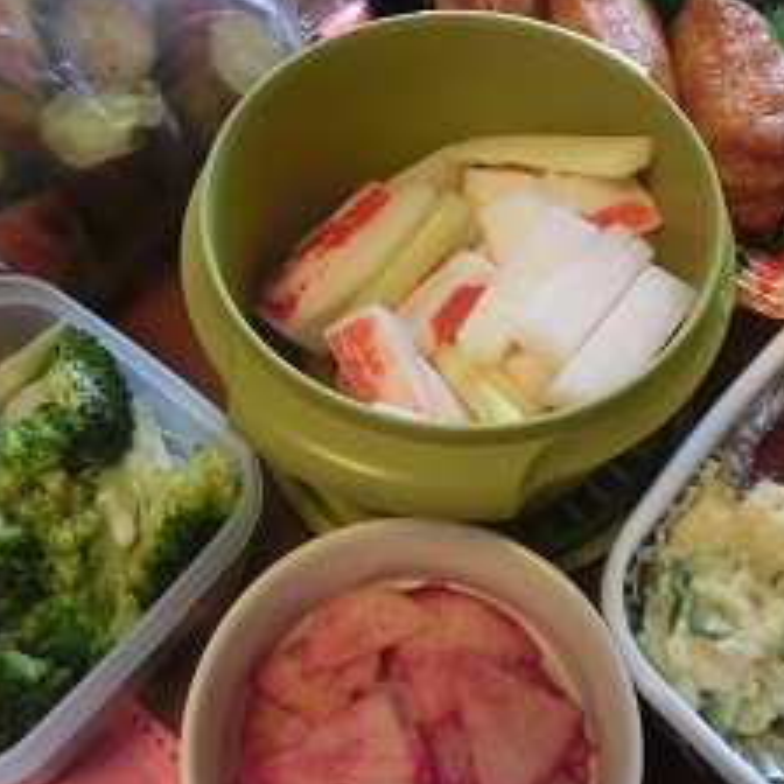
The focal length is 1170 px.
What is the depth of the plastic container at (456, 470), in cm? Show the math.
Edge pixels: (181, 267), (734, 267)
Actual size ≈ 17.2 cm
Size in the image = 734 − 181 = 553 px
Depth = focal length × actual size ÷ size in the image = 1170 × 17.2 ÷ 553 = 36.4 cm
